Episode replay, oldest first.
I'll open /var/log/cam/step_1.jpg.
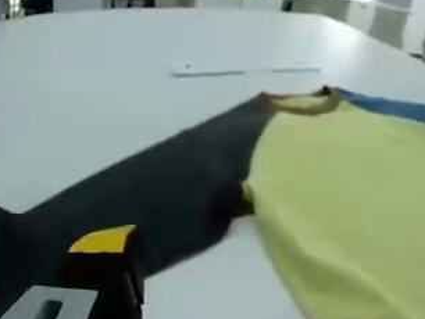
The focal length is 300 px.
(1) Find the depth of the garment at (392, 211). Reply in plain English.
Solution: 24.3 cm.
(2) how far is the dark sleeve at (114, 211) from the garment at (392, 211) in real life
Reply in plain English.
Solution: Looks like 25.4 cm.
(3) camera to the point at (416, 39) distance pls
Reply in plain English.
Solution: It's roughly 327.9 cm from the lens.
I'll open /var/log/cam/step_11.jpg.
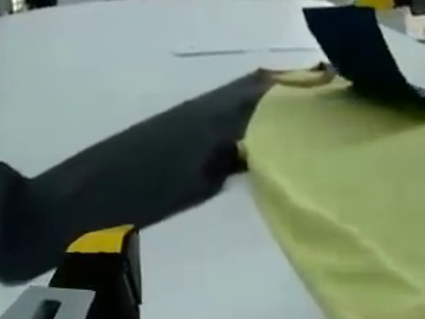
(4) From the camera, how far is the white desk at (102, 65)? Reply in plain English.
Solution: Roughly 45.6 cm.
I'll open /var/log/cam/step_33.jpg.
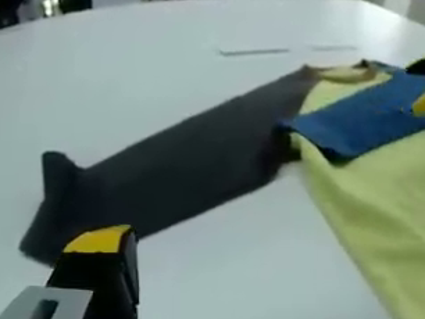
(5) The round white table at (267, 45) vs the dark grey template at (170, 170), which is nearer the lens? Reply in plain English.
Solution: the dark grey template
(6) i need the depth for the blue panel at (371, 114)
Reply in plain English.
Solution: It's 32.0 cm away.
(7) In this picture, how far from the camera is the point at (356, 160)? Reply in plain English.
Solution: I'd estimate 26.4 cm.
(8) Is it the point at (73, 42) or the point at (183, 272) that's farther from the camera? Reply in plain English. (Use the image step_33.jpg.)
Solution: Farther: the point at (73, 42)
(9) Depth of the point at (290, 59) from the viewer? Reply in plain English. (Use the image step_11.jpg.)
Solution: It's roughly 49.6 cm from the lens.
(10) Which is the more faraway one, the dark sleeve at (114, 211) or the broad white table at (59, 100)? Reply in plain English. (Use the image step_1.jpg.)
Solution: The broad white table, it's more distant.
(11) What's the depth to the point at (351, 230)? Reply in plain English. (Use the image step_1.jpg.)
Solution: It's about 22.9 cm away.
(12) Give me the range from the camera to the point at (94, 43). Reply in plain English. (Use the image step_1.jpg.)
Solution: Estimated at 59.2 cm.
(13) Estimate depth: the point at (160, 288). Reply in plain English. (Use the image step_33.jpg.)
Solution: 18.9 cm.
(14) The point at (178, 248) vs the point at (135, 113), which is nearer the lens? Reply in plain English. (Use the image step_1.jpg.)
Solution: That's the point at (178, 248).
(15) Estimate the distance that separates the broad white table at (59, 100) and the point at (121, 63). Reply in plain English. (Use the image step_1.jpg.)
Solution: It's about 15.9 cm.
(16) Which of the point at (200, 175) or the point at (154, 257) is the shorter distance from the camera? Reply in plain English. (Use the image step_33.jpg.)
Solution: That would be the point at (154, 257).
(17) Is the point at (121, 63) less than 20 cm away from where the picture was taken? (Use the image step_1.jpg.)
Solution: no
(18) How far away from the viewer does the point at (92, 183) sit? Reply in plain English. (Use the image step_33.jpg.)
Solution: About 27.0 cm from the camera.
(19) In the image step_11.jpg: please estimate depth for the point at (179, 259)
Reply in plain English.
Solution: It's 20.3 cm away.
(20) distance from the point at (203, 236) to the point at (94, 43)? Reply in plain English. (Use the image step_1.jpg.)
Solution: Best guess: 53.9 cm.
